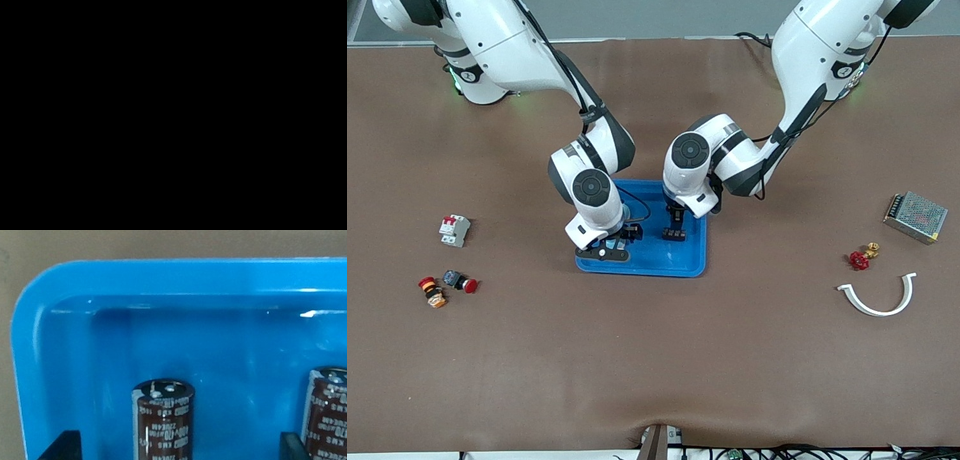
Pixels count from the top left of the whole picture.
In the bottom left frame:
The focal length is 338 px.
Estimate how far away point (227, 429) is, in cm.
17.8
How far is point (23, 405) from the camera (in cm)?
15.5
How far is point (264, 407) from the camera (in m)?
0.173
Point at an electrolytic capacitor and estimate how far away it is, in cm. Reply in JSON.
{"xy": [163, 434], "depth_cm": 15.0}
